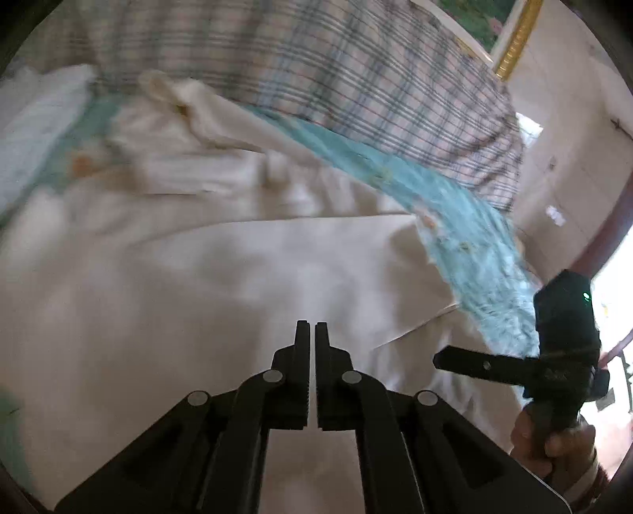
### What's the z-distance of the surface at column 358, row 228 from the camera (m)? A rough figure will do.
0.34

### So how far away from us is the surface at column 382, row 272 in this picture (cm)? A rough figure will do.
31

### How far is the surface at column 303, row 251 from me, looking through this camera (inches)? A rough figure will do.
11

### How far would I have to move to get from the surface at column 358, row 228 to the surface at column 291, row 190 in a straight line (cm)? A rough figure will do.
11

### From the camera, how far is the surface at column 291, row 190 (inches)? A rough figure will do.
12

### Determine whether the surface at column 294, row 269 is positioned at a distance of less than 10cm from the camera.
No.

